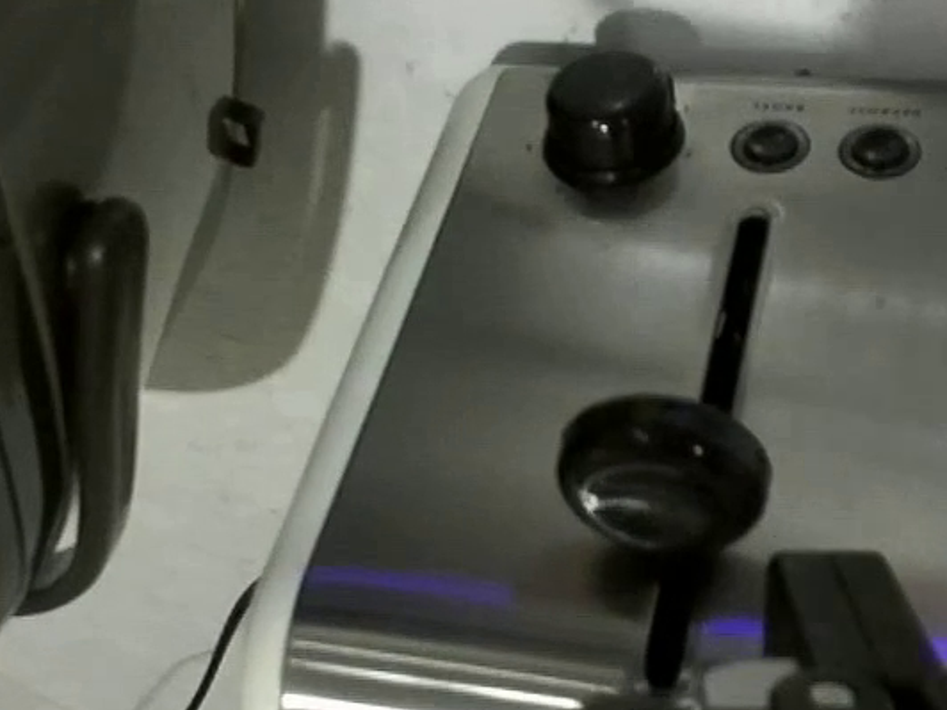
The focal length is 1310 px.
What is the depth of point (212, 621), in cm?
67.8
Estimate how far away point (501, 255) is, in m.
0.265
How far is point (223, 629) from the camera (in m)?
0.684
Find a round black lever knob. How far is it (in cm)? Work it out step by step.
Pixel: (613, 109)
Edge pixels: (613, 50), (613, 187)
Size in the image = 187 - 50 = 137 px
Actual size ~ 2.8 cm
Depth = focal length * actual size / size in the image = 1310 * 2.8 / 137 = 26.8 cm
